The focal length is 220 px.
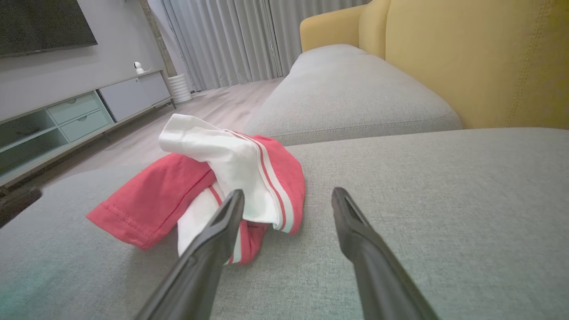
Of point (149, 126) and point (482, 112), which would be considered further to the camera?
point (149, 126)

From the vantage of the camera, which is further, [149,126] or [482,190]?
[149,126]

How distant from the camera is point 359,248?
0.077 metres

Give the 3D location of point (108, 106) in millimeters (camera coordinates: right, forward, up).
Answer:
(-1621, 1964, 663)

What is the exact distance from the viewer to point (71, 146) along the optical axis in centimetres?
164.1

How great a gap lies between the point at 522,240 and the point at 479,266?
0.152 feet

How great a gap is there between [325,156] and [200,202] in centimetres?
19.3

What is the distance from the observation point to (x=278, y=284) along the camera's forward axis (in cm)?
16.2

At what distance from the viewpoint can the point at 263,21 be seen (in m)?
3.062

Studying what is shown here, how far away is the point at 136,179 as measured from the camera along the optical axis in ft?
0.585

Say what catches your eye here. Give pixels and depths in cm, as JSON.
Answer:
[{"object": "low TV cabinet", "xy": [66, 120], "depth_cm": 163.8}, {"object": "garment", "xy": [213, 178], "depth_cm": 19.3}]

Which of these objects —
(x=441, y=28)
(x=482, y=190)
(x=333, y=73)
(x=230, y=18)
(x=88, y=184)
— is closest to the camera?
(x=482, y=190)

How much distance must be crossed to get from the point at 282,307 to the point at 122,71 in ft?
10.682

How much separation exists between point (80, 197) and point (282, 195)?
38.3 centimetres

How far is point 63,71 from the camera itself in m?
1.889

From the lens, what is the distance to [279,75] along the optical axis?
11.242ft

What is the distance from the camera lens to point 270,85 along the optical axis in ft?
9.680

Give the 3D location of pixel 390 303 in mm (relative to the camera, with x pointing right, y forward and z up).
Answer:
(28, 57, -33)
